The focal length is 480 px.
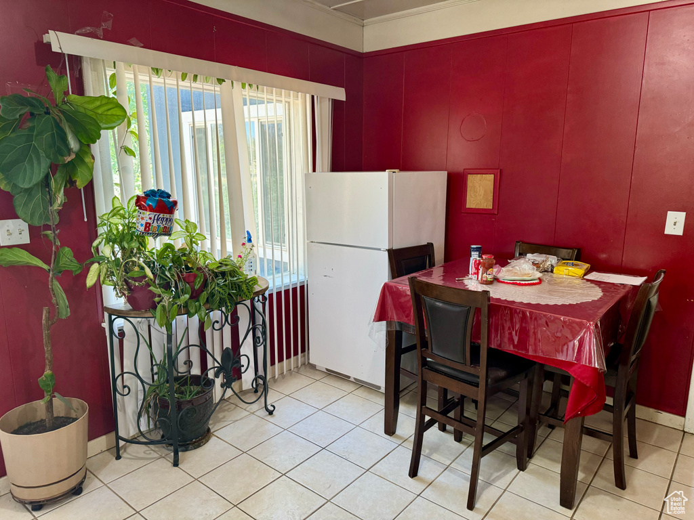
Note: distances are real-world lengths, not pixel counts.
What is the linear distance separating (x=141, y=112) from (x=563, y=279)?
2387mm

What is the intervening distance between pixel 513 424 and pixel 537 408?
44 centimetres

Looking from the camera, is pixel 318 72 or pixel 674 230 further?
pixel 318 72

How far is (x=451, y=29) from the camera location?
3.27 metres

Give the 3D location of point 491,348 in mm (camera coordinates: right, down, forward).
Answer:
(700, 430, 2322)

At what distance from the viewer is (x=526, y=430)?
234 cm

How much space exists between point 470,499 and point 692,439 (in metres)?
1.49

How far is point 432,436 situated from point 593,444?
87 centimetres

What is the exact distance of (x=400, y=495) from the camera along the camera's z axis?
2203mm

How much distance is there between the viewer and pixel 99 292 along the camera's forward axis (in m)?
2.43

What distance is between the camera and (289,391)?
3.22 m

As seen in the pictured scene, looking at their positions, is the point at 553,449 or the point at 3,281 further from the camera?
the point at 553,449

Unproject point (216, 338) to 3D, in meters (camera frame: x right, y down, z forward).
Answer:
(-0.80, 0.48, 2.92)

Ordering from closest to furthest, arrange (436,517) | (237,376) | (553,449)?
(436,517) < (553,449) < (237,376)

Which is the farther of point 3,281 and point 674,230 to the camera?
point 674,230

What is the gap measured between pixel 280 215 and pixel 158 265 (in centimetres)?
113

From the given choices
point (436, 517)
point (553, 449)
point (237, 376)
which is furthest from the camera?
point (237, 376)

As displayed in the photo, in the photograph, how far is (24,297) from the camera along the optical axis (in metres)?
2.20

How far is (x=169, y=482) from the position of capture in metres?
2.29

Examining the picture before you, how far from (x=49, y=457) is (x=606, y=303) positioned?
8.30 feet

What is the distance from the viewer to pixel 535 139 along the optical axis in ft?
9.95

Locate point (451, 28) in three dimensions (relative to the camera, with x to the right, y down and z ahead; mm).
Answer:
(713, -1586, 3273)

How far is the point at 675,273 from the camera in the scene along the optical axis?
105 inches
